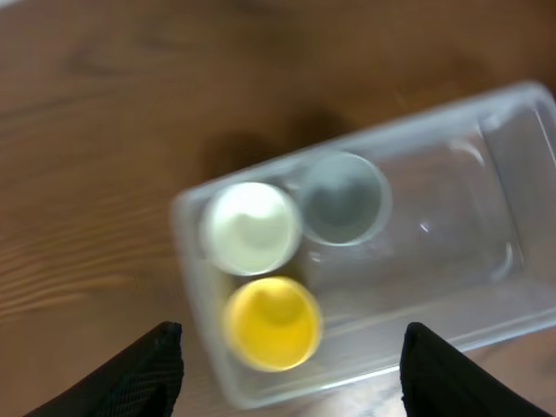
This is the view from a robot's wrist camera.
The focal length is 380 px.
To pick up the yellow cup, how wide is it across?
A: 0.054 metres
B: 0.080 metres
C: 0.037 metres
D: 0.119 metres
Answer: B: 0.080 metres
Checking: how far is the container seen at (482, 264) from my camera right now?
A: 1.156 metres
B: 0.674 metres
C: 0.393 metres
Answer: C: 0.393 metres
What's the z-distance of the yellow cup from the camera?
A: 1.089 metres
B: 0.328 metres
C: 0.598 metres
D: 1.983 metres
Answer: B: 0.328 metres
